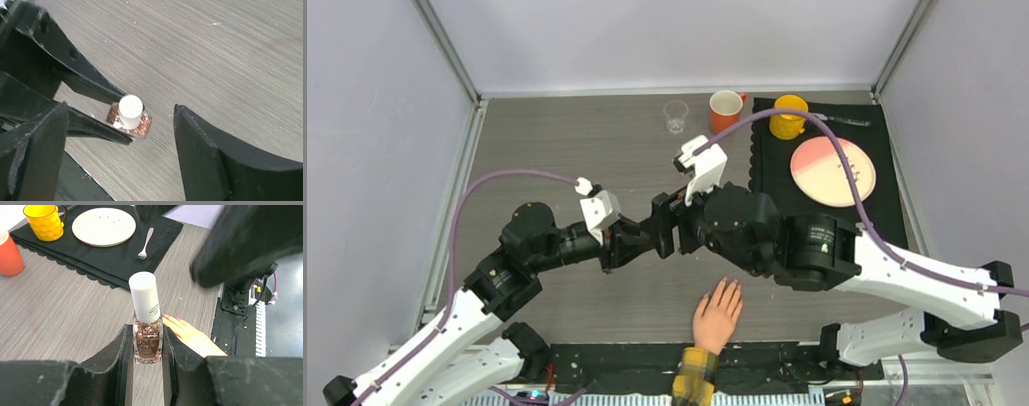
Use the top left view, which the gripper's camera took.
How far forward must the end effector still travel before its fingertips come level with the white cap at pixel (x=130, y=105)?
~1.7 centimetres.
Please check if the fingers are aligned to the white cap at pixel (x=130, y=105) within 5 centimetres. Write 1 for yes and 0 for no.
1
